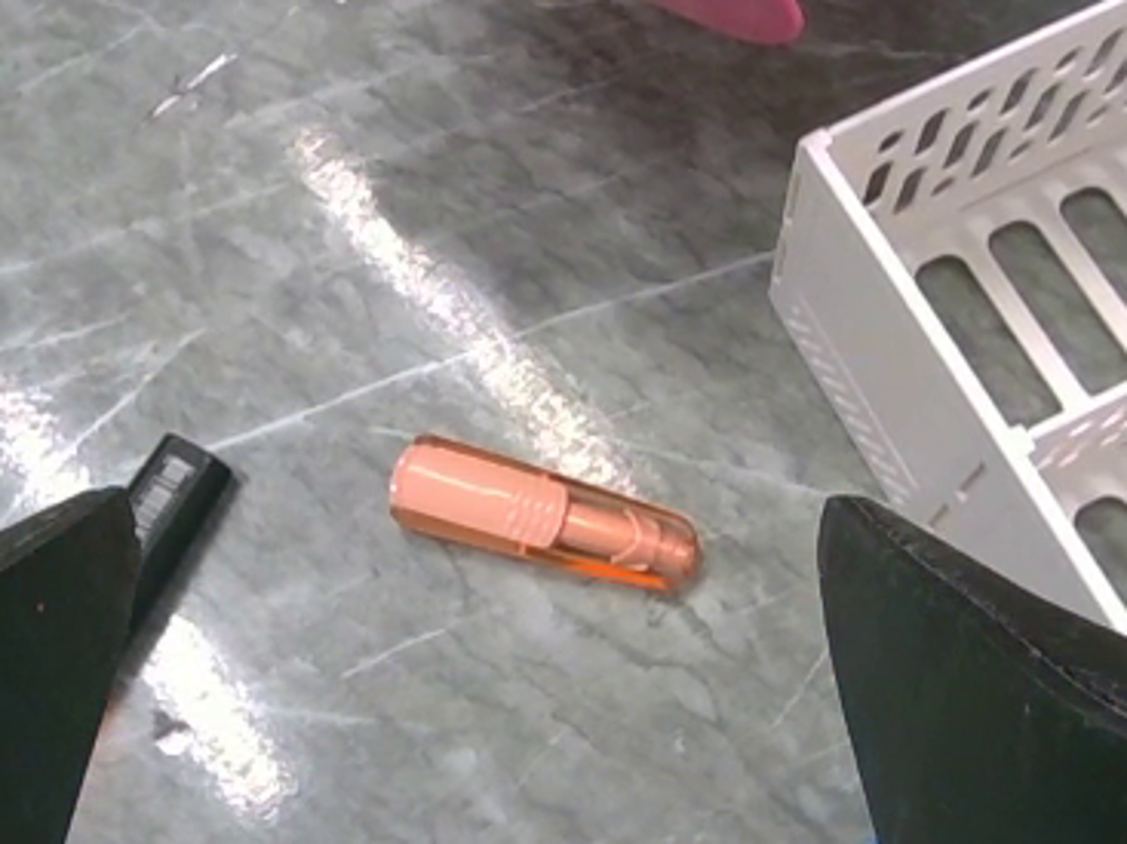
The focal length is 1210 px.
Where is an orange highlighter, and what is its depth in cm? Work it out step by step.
Pixel: (465, 495)
Opposite edges: (393, 474), (699, 565)
Size in pixels = sqrt((699 - 393)^2 + (565 - 474)^2) = 319 px
Actual size: about 8.7 cm
Distance from the camera = focal length * actual size / size in pixels = 1210 * 8.7 / 319 = 33.0 cm
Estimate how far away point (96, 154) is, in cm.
40.1
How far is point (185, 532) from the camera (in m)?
0.342
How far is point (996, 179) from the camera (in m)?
0.343
